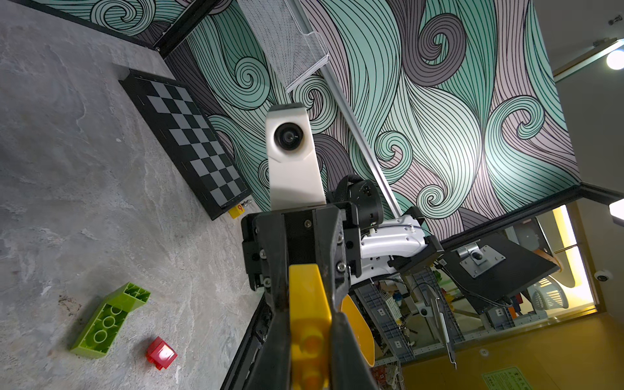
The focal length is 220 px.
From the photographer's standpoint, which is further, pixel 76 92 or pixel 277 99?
pixel 277 99

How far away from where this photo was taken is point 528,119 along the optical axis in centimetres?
65.2

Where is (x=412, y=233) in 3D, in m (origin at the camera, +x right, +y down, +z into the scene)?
(0.188, 0.059, 0.393)

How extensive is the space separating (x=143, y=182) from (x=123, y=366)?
0.291 meters

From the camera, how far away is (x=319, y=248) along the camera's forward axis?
0.137 meters

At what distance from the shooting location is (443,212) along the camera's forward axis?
782 millimetres

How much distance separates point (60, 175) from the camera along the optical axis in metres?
0.322

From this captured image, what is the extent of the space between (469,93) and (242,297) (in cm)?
83.0

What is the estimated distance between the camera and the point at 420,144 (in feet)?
2.361

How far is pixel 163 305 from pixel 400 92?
77.6 centimetres

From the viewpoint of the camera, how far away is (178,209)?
0.476m

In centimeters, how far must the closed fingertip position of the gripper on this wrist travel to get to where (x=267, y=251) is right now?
5.8

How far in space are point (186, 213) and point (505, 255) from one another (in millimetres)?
949

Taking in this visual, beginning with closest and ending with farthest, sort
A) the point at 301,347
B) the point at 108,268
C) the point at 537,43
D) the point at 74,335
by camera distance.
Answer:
1. the point at 301,347
2. the point at 74,335
3. the point at 108,268
4. the point at 537,43

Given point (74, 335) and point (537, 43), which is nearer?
point (74, 335)

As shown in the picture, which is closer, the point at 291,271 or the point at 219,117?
the point at 291,271

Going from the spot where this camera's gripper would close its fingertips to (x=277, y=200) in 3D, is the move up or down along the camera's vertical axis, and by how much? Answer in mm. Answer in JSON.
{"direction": "up", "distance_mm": 49}

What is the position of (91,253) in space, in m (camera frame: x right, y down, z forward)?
(-0.311, 0.074, 0.315)

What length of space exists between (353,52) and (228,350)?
78.6 cm

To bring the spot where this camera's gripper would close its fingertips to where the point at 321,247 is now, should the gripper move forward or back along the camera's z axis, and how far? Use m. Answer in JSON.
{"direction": "forward", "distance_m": 0.042}

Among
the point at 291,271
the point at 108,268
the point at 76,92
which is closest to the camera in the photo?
the point at 291,271

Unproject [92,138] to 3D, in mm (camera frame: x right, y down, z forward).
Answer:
(-380, -100, 385)

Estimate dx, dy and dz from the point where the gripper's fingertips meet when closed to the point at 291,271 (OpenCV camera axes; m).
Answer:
(-0.008, -0.018, 0.009)

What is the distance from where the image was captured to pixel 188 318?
15.43 inches

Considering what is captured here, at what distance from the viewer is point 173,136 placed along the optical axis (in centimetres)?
50.4

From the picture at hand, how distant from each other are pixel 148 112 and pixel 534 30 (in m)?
0.997

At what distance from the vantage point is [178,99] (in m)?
0.580
